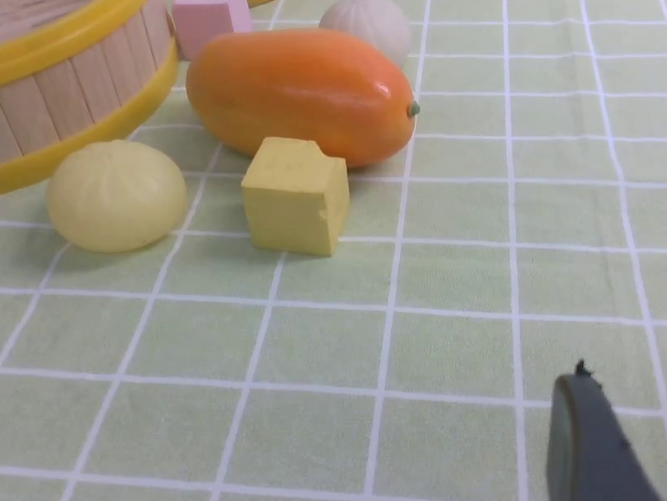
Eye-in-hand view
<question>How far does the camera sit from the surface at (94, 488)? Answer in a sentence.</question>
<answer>The range from the camera to the surface at (94, 488) is 25.2 cm.</answer>
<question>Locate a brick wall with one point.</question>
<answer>I can't tell, because I don't see any brick wall.</answer>
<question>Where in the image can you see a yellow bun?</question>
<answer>(115, 195)</answer>
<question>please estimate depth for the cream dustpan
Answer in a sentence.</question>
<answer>I don't see the cream dustpan anywhere in the frame.</answer>
